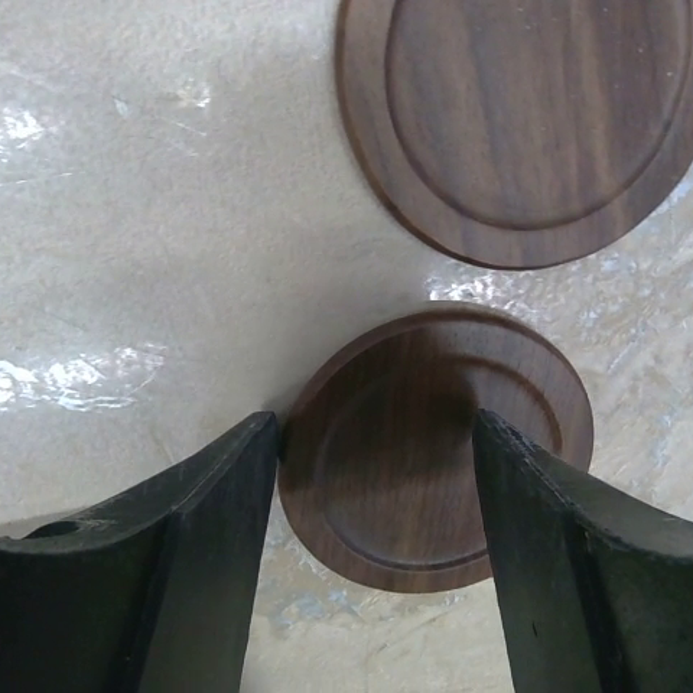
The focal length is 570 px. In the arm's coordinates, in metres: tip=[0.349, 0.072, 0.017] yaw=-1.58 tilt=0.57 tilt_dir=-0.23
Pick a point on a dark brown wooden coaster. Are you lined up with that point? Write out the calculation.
Dark brown wooden coaster: at (376, 475)
Spot straight below the gripper: (373, 420)
Gap right in the image ~ 0.001 m
Gap up in the image ~ -0.018 m
Image right, in the arm's axes = (cos(yaw), sin(yaw)) = (cos(-1.58), sin(-1.58)) = (-0.009, -1.000)
Image up, in the arm's axes = (-sin(yaw), cos(yaw)) = (1.000, -0.009)
Move = gap right * image right + gap up * image up = 0.001 * (-0.009, -1.000) + (-0.018) * (1.000, -0.009) = (-0.018, -0.001) m
Goal = tip + move = (0.349, 0.072) + (-0.018, -0.001) = (0.331, 0.071) m
Length of the move = sqrt((-0.018)**2 + (-0.001)**2) = 0.018 m
Lined up (within 0.02 m)? 0.018 < 0.02, so yes
